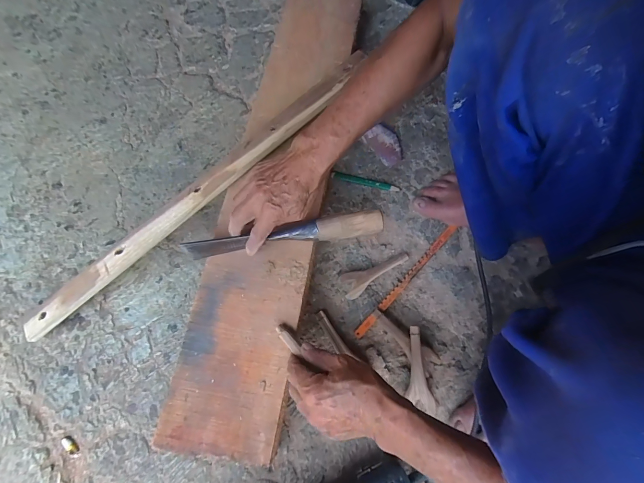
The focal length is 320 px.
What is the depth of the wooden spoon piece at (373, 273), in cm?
51.3
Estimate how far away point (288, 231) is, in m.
0.435
